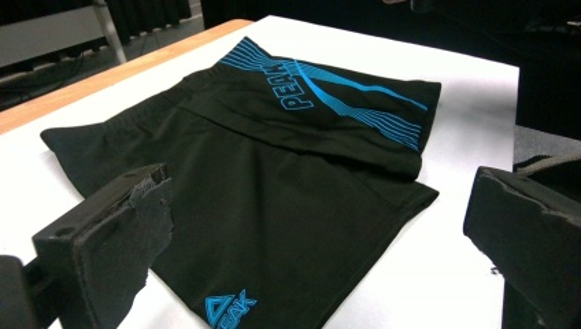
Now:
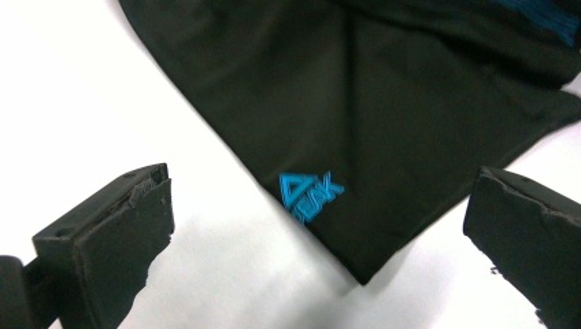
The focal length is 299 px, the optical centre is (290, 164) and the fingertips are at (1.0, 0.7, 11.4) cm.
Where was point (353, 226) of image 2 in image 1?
out of view
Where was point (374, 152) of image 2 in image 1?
[281, 262]
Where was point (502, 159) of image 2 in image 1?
[378, 248]
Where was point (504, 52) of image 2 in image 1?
[369, 162]
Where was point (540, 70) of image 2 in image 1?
[396, 171]
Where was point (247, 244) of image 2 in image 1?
out of view
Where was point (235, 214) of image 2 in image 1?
out of view
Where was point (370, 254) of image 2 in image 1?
out of view
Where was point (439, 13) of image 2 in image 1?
[320, 138]
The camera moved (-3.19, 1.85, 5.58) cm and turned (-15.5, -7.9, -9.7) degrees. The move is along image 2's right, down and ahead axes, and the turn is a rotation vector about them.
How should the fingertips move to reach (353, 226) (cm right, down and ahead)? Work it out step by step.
In image 1: out of view, so can't triangulate
Depth by eye ≈ 14.3 cm
Right of the camera = (x − centre x) × depth ÷ focal length = (353 − 290) × 14.3 ÷ 299 = 3.0 cm
Down from the camera = (y − centre y) × depth ÷ focal length = (226 − 164) × 14.3 ÷ 299 = 3.0 cm
From the fingertips = (right, down, depth) − fingertips = (3.0, 3.0, 14.3) − (1.0, 0.7, 11.4) = (2.0, 2.3, 2.9) cm
Between the fingers? no
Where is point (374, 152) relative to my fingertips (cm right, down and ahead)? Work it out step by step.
In image 1: (281, 262)
Lens distortion: small
With the camera's turn undone = (281, 262) rotated by (15.5, 7.9, 9.7) degrees = (313, 179)
Shift in x = 313 − 374 = -61 px
Pixels from centre = 313 − 290 = 23 px
Depth = (focal length × move right − pixels from centre × move ahead) ÷ shift = (299 × (-3.19) − 23 × 5.58) ÷ (-61) = (-953.81 − 128.34) ÷ (-61) = -1082.15 ÷ (-61) = 17.7 cm
Right of the camera = (x − centre x) × depth ÷ focal length = (374 − 290) × 17.7 ÷ 299 = 5.0 cm
Down from the camera = (y − centre y) × depth ÷ focal length = (152 − 164) × 17.7 ÷ 299 = -0.7 cm
From the fingertips = (right, down, depth) − fingertips = (5.0, -0.7, 17.7) − (1.0, 0.7, 11.4) = (4.0, -1.4, 6.3) cm
Between the fingers? no
